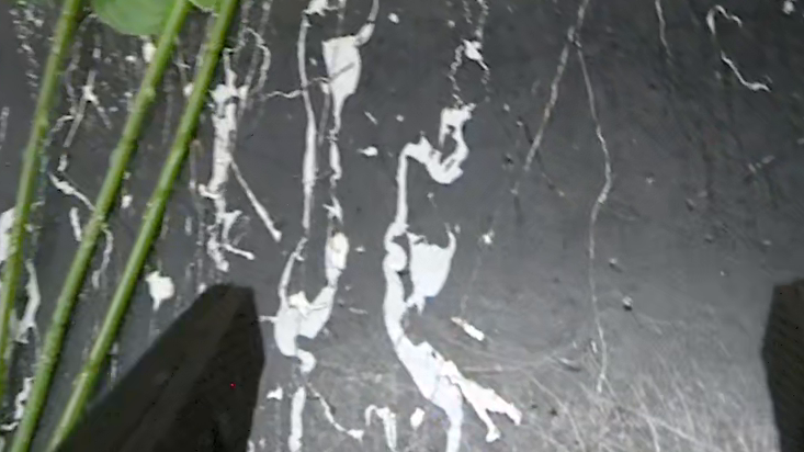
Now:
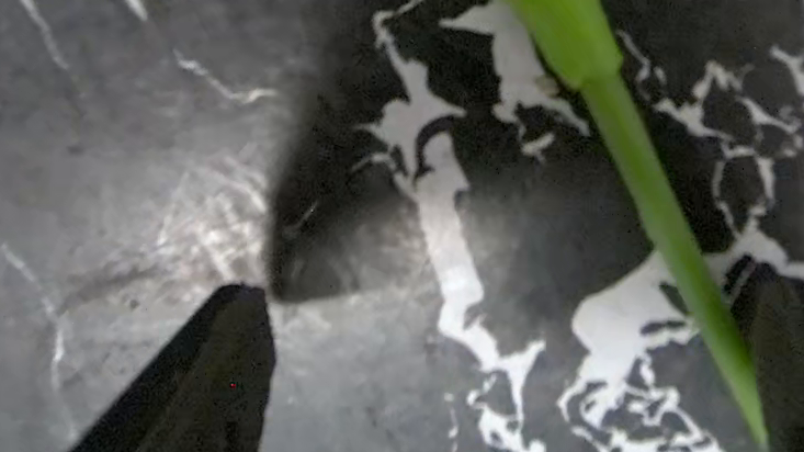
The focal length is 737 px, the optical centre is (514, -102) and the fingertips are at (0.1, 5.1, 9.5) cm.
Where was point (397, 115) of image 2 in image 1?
out of view
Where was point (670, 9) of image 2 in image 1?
out of view
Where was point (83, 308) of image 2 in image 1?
[625, 175]
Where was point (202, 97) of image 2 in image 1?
[728, 79]
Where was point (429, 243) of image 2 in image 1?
out of view
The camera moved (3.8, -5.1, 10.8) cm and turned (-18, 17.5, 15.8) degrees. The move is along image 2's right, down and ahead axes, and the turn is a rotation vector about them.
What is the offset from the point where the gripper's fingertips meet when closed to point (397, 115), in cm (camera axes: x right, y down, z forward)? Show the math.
In image 1: out of view, so can't triangulate
Depth ≈ 9.6 cm
Right of the camera ≈ -1.5 cm
Down from the camera ≈ 2.6 cm
From the fingertips = (right, down, depth) − fingertips = (-1.5, 2.6, 9.6) − (0.1, 5.1, 9.5) = (-1.6, -2.5, 0.1) cm
Between the fingers? no
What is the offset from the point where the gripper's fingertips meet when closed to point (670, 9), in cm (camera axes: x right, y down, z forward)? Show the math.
In image 1: out of view, so can't triangulate
Depth ≈ 9.1 cm
Right of the camera = (x − centre x) × depth ÷ focal length = (670 − 514) × 9.1 ÷ 737 = 1.9 cm
Down from the camera = (y − centre y) × depth ÷ focal length = (9 − (-102)) × 9.1 ÷ 737 = 1.4 cm
From the fingertips = (right, down, depth) − fingertips = (1.9, 1.4, 9.1) − (0.1, 5.1, 9.5) = (1.8, -3.7, -0.4) cm
Between the fingers? no
